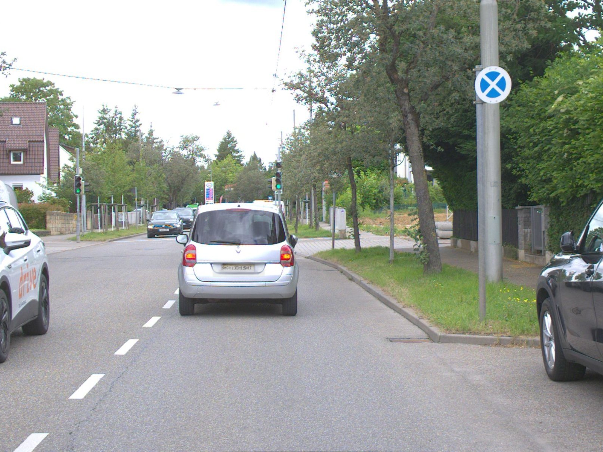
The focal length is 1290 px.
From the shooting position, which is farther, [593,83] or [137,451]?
[593,83]

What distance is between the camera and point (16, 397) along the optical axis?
423 inches

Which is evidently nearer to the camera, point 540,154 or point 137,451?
point 137,451

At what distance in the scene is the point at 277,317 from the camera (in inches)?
716

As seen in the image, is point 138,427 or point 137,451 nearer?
point 137,451

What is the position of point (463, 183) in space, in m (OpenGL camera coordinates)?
(4.77, 1.25, -38.04)

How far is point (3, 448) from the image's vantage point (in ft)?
27.6

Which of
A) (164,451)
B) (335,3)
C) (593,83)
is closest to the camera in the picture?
(164,451)

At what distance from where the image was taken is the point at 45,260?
14.7m

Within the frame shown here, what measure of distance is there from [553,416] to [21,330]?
5.84m

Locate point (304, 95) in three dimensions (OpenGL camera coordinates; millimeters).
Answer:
(83, 3624, -35921)

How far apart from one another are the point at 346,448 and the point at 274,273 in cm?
864

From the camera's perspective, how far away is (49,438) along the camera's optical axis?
8.87 m

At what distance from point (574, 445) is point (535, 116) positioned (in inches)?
691

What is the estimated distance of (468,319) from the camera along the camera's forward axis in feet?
49.4

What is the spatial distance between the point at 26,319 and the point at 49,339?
1980 mm

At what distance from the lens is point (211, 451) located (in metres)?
8.27

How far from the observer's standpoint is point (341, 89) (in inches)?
1178

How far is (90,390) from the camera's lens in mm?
11028

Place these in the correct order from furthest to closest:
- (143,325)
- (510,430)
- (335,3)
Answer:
(335,3) → (143,325) → (510,430)

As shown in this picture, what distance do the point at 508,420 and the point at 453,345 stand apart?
4.90 m

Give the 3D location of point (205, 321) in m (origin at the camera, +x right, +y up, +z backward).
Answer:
(-1.30, -1.29, -17.57)

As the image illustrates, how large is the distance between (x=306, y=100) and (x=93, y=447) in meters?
27.5
